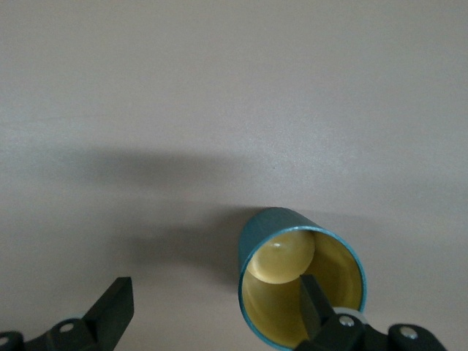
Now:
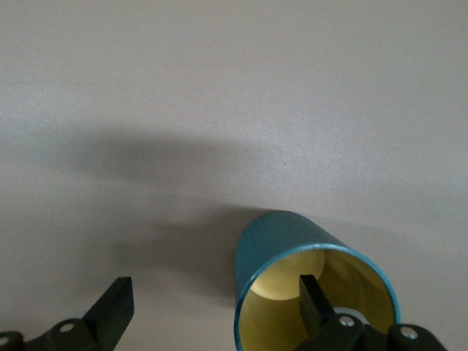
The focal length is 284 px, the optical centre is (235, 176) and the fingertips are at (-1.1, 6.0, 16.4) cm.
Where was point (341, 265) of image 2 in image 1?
[326, 249]
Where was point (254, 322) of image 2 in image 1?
[259, 303]
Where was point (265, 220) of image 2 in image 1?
[260, 216]
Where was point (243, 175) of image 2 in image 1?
[240, 180]
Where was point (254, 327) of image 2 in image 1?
[259, 306]
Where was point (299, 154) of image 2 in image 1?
[285, 159]
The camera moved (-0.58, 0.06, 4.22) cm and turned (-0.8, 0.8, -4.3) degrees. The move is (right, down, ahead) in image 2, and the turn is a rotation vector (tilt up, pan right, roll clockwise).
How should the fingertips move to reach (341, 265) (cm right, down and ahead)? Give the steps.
Same point in image 1: (326, 249)
Lens distortion: small
With the camera's turn undone = (326, 249) rotated by (0.8, -0.8, 4.3) degrees = (316, 251)
Parallax in x = 316 - 341 = -25 px
Pixels from centre = 316 - 235 = 81 px
Depth = (focal length * move right - pixels from centre * move ahead) / parallax = (284 * (-0.58) - 81 * 4.22) / (-25) = (-164.72 - 341.82) / (-25) = -506.54 / (-25) = 20.3 cm
Right of the camera = (x - centre x) * depth / focal length = (341 - 235) * 20.3 / 284 = 7.6 cm
Down from the camera = (y - centre y) * depth / focal length = (265 - 176) * 20.3 / 284 = 6.4 cm
From the fingertips = (right, down, depth) - fingertips = (7.6, 6.4, 20.3) - (-1.1, 6.0, 16.4) = (8.7, 0.4, 3.9) cm
Between the fingers? no
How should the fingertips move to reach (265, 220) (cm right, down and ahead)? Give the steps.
Same point in image 1: (260, 216)
Lens distortion: small
With the camera's turn undone = (260, 216) rotated by (0.8, -0.8, 4.3) degrees = (253, 214)
Parallax in x = 253 - 265 = -12 px
Pixels from centre = 253 - 235 = 18 px
Depth = (focal length * move right - pixels from centre * move ahead) / parallax = (284 * (-0.58) - 18 * 4.22) / (-12) = (-164.72 - 75.96) / (-12) = -240.68 / (-12) = 20.1 cm
Right of the camera = (x - centre x) * depth / focal length = (265 - 235) * 20.1 / 284 = 2.1 cm
Down from the camera = (y - centre y) * depth / focal length = (220 - 176) * 20.1 / 284 = 3.1 cm
From the fingertips = (right, down, depth) - fingertips = (2.1, 3.1, 20.1) - (-1.1, 6.0, 16.4) = (3.2, -2.9, 3.7) cm
Between the fingers? no
